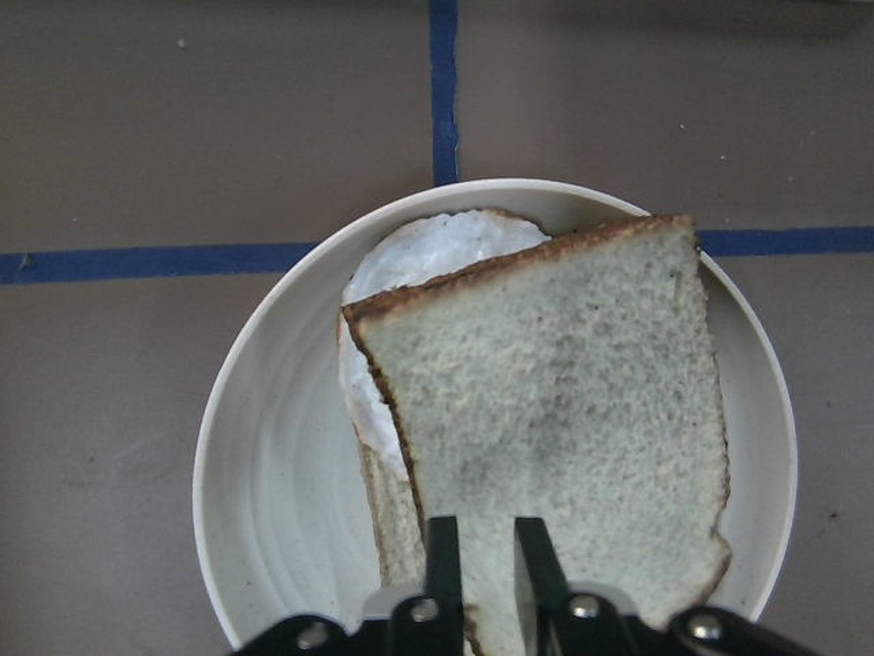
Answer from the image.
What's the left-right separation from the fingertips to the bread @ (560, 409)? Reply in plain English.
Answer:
0.9 inches right, approximately.
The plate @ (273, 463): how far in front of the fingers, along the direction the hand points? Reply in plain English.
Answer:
The plate @ (273, 463): 2.0 inches.
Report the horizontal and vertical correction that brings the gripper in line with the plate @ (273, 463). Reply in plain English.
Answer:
It needs 2.6 inches left and 0.3 inches up.
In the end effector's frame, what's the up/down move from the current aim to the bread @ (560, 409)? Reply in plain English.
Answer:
Go 1.2 inches up.
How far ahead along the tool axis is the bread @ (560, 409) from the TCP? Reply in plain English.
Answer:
Around 1.1 inches forward.
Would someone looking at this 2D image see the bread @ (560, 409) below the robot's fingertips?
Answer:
No.
